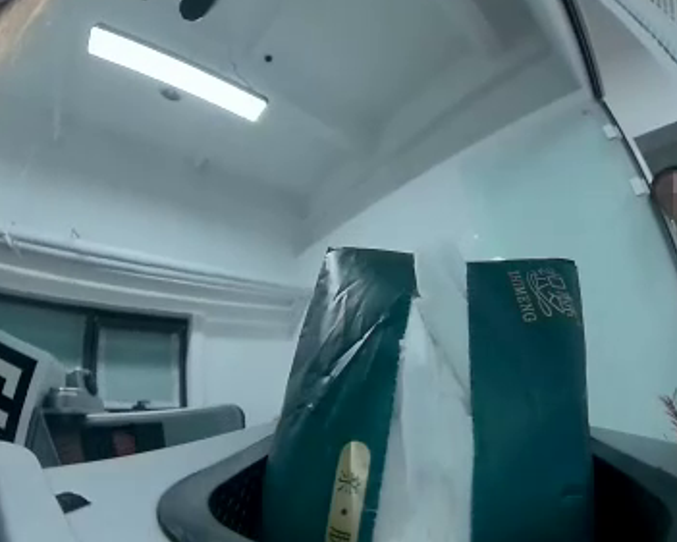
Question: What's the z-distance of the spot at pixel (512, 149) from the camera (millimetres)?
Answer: 1428 mm

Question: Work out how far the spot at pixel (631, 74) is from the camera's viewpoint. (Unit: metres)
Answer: 0.948 m

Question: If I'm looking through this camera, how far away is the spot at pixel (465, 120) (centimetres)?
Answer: 195.0 cm

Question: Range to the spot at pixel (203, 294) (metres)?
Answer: 2.702 m

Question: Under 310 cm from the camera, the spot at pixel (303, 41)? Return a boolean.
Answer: True

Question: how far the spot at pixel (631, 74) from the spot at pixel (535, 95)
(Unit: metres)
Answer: 0.633 m

